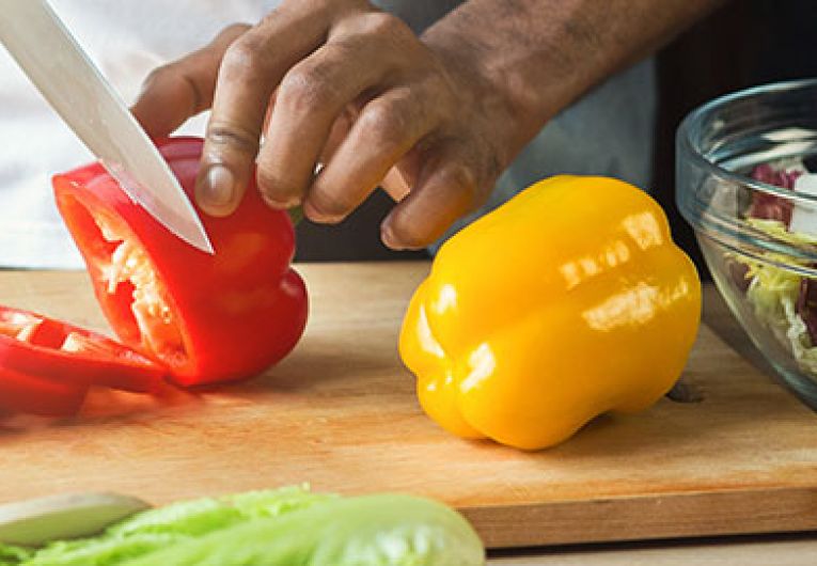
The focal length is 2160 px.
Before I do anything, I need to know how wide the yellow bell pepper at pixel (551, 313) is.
9.5 cm.
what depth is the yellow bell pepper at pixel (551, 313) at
69.2 cm.
